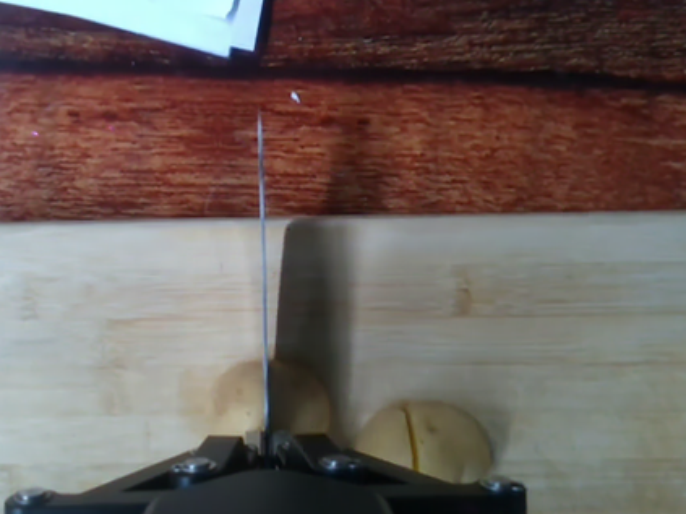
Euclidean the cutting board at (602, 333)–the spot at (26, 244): 9.0in
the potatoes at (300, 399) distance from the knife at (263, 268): 2.1in
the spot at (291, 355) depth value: 11.5in
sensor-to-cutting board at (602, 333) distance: 11.7in
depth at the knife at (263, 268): 11.3in
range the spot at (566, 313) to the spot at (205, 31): 7.1in
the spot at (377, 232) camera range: 11.4in
